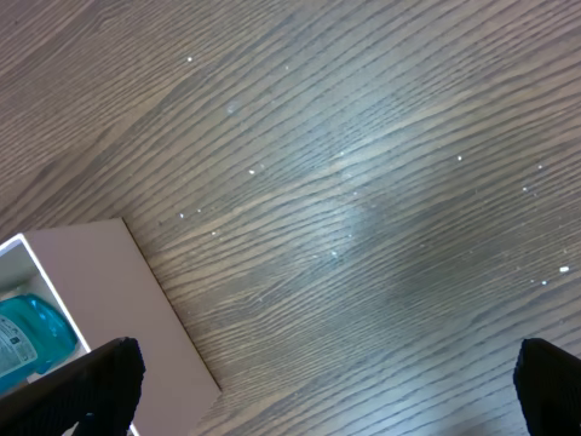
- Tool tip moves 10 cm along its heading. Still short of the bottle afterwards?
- yes
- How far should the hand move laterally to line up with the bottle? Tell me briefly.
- 26.4 cm left to line up with the bottle.
